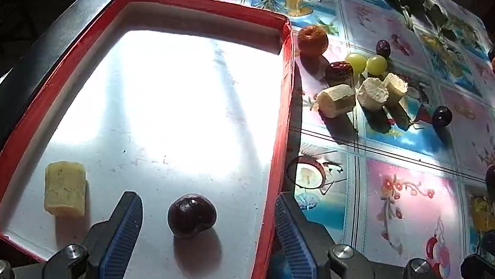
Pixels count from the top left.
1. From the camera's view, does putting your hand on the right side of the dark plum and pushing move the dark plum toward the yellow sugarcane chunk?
yes
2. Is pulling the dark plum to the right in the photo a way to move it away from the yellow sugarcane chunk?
yes
